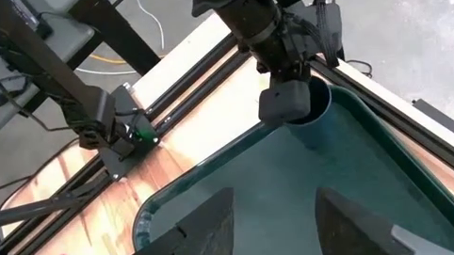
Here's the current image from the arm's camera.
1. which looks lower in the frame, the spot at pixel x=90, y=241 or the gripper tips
In the frame, the spot at pixel x=90, y=241 appears lower than the gripper tips.
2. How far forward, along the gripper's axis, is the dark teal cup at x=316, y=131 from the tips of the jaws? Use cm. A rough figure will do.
Approx. 40 centimeters.
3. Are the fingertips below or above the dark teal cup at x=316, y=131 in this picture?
The fingertips appear below the dark teal cup at x=316, y=131 in the picture.
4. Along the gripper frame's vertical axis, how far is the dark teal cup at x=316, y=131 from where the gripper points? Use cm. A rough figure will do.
The gripper should go 10 centimeters down.
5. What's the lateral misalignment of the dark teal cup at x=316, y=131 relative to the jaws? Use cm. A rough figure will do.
From here, 11 centimeters to the right.
